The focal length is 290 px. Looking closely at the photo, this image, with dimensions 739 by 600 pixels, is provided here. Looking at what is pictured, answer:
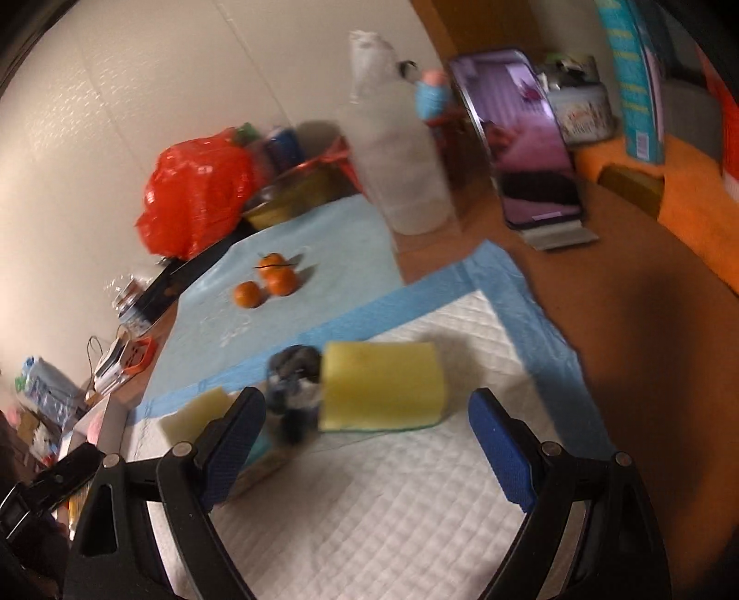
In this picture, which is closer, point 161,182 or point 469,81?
point 469,81

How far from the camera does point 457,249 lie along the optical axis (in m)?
0.239

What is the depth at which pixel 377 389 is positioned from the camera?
129 mm

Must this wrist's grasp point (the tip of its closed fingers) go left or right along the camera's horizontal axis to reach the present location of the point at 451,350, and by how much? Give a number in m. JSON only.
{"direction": "right", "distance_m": 0.052}

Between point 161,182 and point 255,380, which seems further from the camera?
point 161,182

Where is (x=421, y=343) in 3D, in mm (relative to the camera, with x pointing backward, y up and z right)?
(-154, -17, 30)

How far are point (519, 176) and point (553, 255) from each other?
0.224ft

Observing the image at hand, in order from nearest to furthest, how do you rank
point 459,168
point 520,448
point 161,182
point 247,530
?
1. point 520,448
2. point 247,530
3. point 459,168
4. point 161,182

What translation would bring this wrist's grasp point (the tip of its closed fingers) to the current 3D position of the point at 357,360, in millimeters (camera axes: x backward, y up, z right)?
(-8, 13, -6)

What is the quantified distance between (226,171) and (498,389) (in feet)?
1.484

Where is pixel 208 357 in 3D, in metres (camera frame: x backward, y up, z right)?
(-0.297, -0.054, -0.187)

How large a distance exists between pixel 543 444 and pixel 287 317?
0.252 meters

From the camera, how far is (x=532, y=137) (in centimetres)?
16.7

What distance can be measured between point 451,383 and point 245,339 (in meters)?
0.223

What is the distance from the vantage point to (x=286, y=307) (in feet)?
0.958

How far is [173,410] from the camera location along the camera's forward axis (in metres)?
0.257

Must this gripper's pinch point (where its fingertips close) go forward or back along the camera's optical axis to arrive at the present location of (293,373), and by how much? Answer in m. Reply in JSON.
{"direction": "forward", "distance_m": 0.042}

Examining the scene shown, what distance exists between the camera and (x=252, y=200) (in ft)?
1.408

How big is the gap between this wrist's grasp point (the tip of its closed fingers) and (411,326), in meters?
0.081

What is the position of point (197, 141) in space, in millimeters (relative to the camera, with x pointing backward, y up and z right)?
(-379, 310, -308)

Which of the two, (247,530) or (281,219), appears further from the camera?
(281,219)

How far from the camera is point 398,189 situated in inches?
9.42

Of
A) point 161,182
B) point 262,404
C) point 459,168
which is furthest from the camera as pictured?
point 161,182

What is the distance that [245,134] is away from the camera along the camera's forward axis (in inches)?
18.08

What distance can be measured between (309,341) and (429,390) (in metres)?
0.129

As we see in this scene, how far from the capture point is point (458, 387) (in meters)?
0.153

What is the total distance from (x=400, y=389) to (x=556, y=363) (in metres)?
0.089
